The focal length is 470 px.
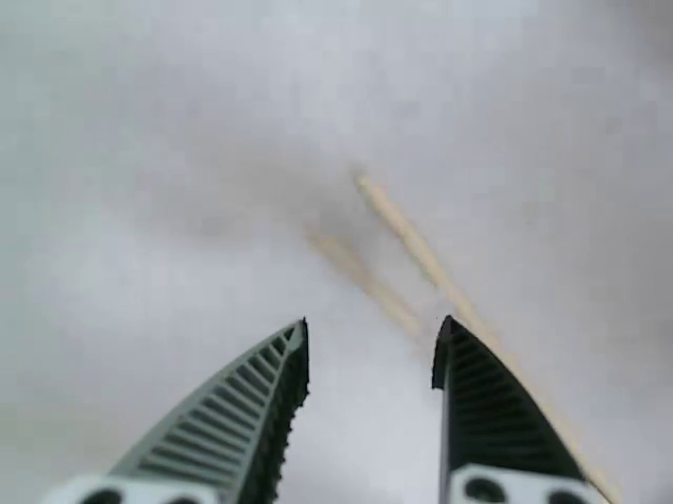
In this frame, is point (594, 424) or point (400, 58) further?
point (594, 424)

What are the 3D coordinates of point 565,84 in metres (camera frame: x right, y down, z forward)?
(0.062, -0.045, 0.129)

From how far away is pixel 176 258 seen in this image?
0.15 m

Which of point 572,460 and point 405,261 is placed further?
point 405,261

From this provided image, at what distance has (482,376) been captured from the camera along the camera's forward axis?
0.10 meters

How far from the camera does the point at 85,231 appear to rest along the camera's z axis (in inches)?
5.78

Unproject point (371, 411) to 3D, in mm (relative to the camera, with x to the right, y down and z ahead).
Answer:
(13, 59, 177)

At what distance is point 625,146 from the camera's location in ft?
0.44

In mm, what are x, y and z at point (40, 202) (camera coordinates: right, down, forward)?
(-89, -15, 143)

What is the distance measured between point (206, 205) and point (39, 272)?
6.0cm

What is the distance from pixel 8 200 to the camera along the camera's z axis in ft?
0.47

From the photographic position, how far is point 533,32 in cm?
12.3

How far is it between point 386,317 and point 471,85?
77mm

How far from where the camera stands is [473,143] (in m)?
0.14

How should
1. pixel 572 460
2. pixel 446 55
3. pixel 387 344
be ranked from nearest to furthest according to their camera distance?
pixel 572 460 < pixel 446 55 < pixel 387 344

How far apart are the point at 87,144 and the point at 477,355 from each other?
4.71 inches

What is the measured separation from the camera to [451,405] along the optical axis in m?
0.10

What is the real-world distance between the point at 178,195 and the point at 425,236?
76 mm

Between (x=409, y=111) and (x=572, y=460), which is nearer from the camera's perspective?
(x=572, y=460)

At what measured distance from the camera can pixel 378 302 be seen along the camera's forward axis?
0.517 ft

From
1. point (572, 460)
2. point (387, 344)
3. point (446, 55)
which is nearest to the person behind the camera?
point (572, 460)
